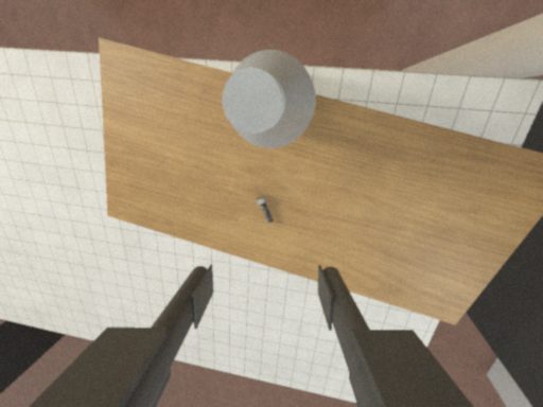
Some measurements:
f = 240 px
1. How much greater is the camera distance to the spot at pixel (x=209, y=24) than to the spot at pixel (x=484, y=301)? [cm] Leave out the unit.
45
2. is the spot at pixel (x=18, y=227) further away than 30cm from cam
yes
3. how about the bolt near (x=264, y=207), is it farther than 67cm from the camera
no
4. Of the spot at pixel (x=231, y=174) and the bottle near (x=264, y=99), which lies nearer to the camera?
bottle near (x=264, y=99)
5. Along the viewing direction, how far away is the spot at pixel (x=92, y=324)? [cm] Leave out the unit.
47
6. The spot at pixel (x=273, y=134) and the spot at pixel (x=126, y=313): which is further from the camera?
spot at pixel (x=126, y=313)
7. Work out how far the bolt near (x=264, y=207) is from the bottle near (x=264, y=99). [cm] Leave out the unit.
19
